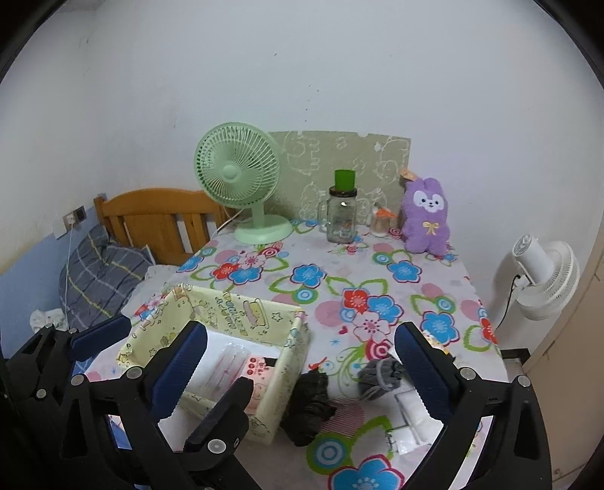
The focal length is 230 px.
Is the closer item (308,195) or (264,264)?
(264,264)

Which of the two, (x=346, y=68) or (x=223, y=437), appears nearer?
(x=223, y=437)

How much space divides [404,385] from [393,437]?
0.088 meters

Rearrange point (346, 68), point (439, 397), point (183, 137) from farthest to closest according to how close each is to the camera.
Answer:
point (183, 137) → point (346, 68) → point (439, 397)

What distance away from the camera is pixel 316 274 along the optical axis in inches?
19.56

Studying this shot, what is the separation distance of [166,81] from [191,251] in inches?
28.86

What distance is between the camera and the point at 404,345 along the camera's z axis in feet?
0.319

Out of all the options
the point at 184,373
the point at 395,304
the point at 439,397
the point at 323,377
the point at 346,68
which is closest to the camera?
the point at 439,397

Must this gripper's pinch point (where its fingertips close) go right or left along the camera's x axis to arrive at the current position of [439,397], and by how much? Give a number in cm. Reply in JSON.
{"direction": "right", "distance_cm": 4.9}

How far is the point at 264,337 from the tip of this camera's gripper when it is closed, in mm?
204

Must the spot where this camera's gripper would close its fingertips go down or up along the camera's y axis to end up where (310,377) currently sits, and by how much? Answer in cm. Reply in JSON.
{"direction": "down", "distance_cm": 11.4}

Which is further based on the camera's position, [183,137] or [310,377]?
[183,137]

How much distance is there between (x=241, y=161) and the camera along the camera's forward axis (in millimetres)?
463

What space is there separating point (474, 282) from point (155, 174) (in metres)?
1.349

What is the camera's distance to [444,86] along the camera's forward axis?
420 millimetres

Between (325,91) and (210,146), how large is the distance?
355mm

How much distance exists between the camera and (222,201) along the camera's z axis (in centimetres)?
55.6

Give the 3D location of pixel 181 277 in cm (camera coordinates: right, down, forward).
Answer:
(-28.3, 4.5, 50.1)

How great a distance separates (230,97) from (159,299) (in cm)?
62.5

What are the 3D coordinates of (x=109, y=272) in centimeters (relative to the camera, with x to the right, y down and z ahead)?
(-84.3, 6.1, 77.2)

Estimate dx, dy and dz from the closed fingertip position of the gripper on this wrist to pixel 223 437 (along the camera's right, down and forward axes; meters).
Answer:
(-0.030, 0.031, -0.064)

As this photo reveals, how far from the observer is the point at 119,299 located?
2.343ft

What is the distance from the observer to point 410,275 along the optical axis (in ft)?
1.573

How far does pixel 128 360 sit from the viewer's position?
20.4 cm

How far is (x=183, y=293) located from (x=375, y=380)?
295 mm

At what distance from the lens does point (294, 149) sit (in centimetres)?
64.3

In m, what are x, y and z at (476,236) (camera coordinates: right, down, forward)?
(0.600, -0.074, 0.620)
